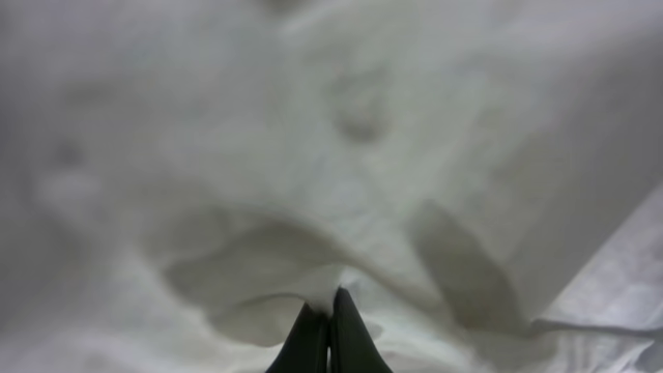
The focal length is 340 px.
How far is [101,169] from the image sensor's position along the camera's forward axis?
0.280 feet

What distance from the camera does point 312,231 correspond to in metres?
0.12

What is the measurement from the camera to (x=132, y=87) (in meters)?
0.08

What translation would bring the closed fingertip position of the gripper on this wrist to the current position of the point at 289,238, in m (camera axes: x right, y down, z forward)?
(-0.014, -0.016, 0.019)

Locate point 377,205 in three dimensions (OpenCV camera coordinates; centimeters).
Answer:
(1.7, 0.7, 12.5)

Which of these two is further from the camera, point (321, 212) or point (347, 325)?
point (321, 212)

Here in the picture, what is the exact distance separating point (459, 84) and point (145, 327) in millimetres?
133

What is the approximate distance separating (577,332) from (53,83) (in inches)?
12.70

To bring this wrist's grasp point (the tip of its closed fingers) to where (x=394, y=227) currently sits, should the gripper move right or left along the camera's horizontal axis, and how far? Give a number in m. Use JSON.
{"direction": "right", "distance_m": 0.025}

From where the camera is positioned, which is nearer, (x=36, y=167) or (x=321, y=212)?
(x=36, y=167)

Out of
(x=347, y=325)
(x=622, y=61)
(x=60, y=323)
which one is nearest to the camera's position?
(x=347, y=325)

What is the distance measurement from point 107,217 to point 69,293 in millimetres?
26

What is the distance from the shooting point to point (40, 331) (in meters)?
0.10

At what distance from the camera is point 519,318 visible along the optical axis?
20.3 cm

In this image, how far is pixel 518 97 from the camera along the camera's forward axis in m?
0.13

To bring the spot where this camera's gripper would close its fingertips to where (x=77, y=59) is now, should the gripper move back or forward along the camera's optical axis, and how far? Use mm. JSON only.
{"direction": "back", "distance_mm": 21}

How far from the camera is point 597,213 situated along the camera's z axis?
0.19m

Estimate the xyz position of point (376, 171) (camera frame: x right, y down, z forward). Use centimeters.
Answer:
(1.5, -0.6, 11.9)

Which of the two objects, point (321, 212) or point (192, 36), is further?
point (321, 212)

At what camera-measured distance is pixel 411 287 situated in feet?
0.49

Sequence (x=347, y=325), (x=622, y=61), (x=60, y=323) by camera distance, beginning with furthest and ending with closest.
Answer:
(x=622, y=61)
(x=60, y=323)
(x=347, y=325)

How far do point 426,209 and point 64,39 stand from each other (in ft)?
0.40

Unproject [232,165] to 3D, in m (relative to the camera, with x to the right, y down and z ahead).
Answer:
(-0.029, -0.006, 0.098)

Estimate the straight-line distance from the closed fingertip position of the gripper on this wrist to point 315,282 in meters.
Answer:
0.03

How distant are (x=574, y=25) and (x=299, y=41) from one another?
11.0 cm

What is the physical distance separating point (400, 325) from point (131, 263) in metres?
0.12

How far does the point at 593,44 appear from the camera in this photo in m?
0.14
